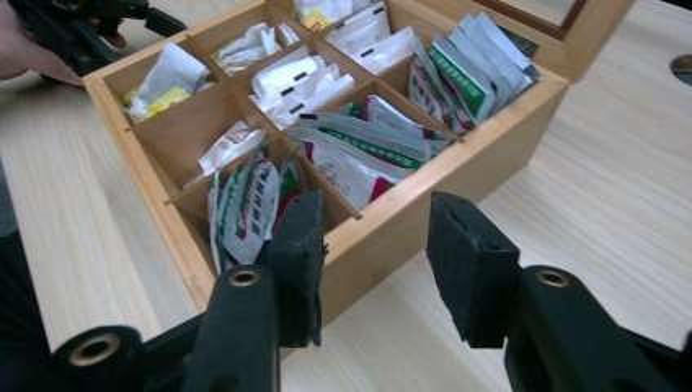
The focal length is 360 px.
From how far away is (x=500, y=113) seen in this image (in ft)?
0.631

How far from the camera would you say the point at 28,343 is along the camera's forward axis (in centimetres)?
27.2

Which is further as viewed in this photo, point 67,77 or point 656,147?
point 67,77

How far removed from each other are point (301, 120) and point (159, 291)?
0.494 ft

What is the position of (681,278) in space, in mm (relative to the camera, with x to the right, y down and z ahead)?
(200, 48, 209)

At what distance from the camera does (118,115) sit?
22.4cm

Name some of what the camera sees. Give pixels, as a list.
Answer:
- wall [425, 204]

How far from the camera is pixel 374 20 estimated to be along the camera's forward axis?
0.886 ft

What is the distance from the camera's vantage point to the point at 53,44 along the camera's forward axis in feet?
0.997

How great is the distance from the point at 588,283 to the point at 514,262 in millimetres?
185

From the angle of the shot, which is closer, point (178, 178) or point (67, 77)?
point (178, 178)

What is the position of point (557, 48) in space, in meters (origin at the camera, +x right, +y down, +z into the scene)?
(0.124, -0.087, 0.204)

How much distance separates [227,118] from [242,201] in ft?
0.341

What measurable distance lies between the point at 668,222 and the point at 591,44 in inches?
5.16

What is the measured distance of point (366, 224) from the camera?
0.163m

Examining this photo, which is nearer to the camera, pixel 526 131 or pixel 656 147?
pixel 526 131

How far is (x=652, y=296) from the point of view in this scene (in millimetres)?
205

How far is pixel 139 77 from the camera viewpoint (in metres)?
0.264
